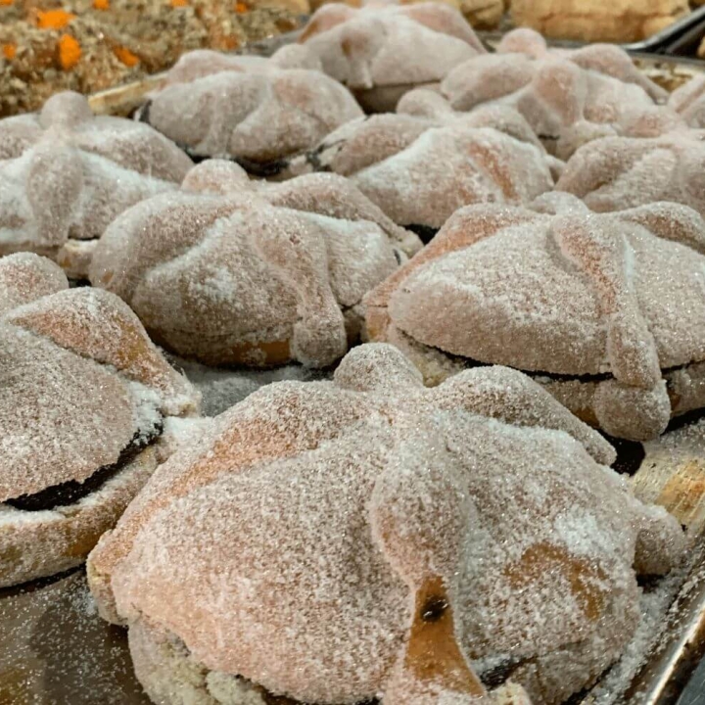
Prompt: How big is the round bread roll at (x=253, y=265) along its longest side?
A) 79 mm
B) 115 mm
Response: B

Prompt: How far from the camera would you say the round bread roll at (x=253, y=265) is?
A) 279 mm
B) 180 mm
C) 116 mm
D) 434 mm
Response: D

